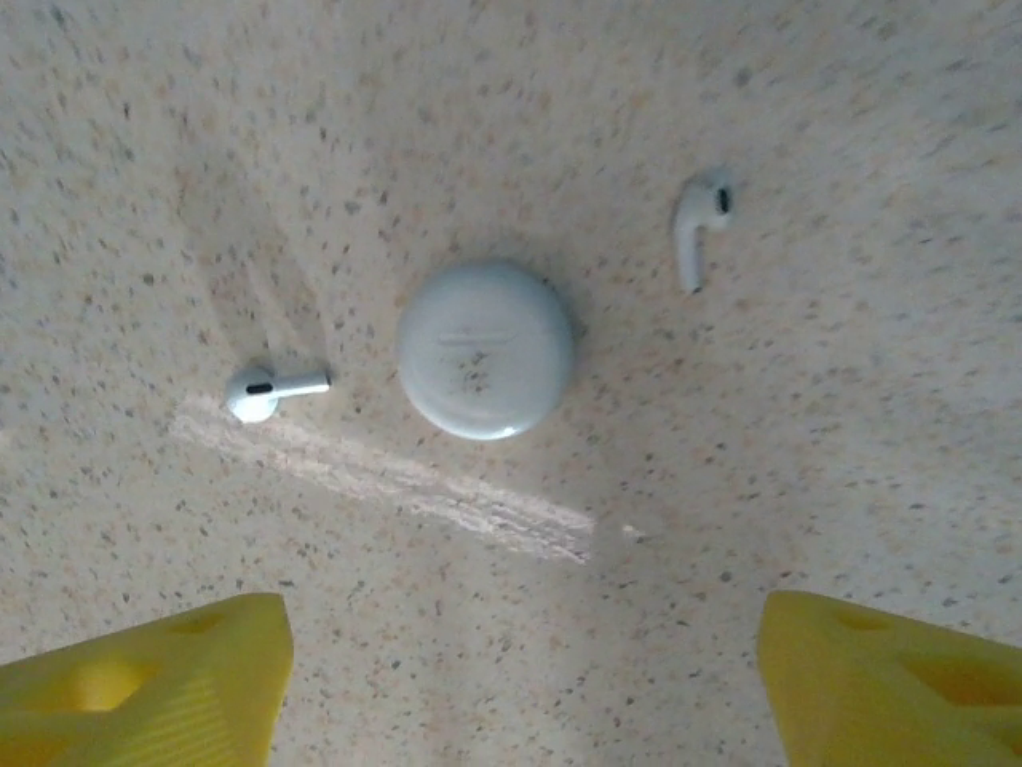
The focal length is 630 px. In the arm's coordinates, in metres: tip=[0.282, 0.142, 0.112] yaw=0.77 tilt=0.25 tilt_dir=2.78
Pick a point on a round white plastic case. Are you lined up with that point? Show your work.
Round white plastic case: at (486, 350)
Spot straight below the gripper: (556, 427)
Offset right in the picture ≈ -0.020 m
Offset up in the picture ≈ 0.024 m
Picture right, in the arm's axes = (cos(yaw), sin(yaw)) = (cos(0.77), sin(0.77)) = (0.718, 0.696)
Picture up, in the arm's axes = (-sin(yaw), cos(yaw)) = (-0.696, 0.718)
Move = offset right × picture right + offset up × picture up = -0.020 × (0.718, 0.696) + 0.024 × (-0.696, 0.718) = (-0.031, 0.003) m
New position = tip + move = (0.282, 0.142) + (-0.031, 0.003) = (0.251, 0.145) m
Distance to move = √((-0.031)² + 0.003²) = 0.031 m
Lined up (within 0.02 m)? 0.031 ≥ 0.02, so no
